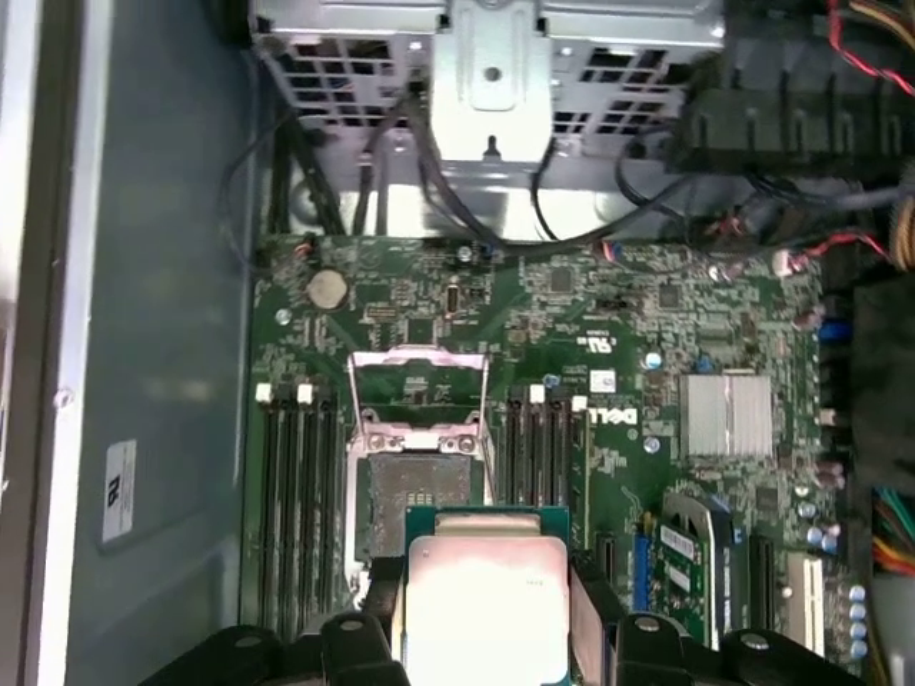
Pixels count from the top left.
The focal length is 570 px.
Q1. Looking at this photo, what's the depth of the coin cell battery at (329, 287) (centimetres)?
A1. 29.4 cm.

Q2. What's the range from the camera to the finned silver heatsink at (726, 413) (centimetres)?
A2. 28.8 cm.

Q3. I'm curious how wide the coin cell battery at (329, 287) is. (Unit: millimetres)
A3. 21 mm.

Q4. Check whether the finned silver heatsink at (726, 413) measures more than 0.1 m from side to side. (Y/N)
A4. N.

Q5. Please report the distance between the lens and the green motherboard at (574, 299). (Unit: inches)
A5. 11.9 in.

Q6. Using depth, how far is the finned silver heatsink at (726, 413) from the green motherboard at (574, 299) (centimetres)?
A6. 9.7 cm.

